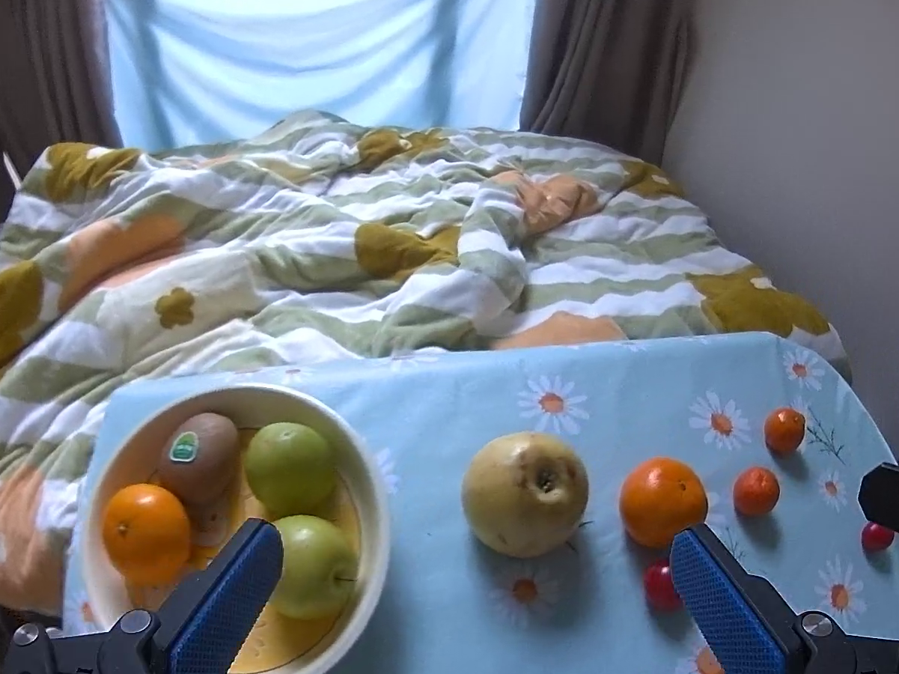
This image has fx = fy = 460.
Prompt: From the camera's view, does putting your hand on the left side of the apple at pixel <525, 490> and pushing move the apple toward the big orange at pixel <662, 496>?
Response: Yes

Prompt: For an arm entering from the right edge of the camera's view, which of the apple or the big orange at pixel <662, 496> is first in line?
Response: The big orange

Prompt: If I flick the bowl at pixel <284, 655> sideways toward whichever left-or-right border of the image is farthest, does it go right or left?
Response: Right

